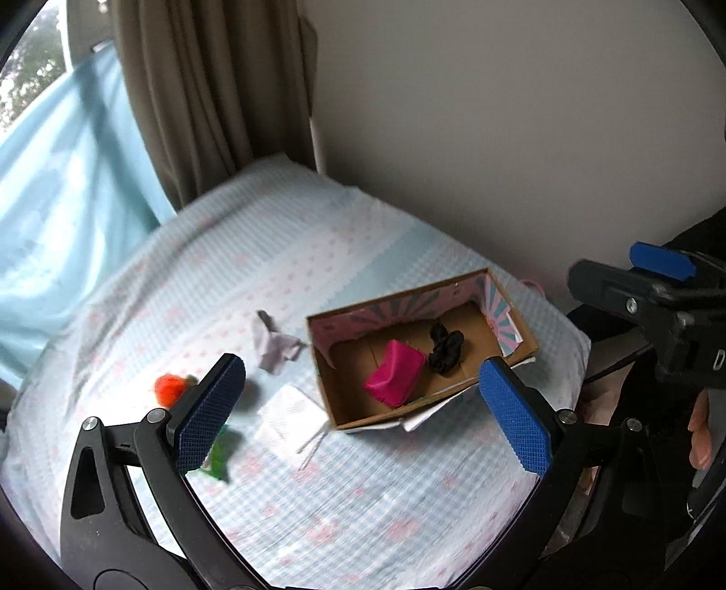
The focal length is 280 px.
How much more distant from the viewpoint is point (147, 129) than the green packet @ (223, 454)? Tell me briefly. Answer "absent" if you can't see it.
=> 13.6 cm farther.
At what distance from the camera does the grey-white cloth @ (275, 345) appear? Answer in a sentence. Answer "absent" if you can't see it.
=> Its depth is about 47.0 cm.
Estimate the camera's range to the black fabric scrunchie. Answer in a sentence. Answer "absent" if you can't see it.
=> I'd estimate 45.6 cm.
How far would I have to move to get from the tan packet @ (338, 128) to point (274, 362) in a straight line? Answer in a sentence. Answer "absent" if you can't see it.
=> absent
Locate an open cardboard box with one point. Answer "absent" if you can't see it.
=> (517, 352)
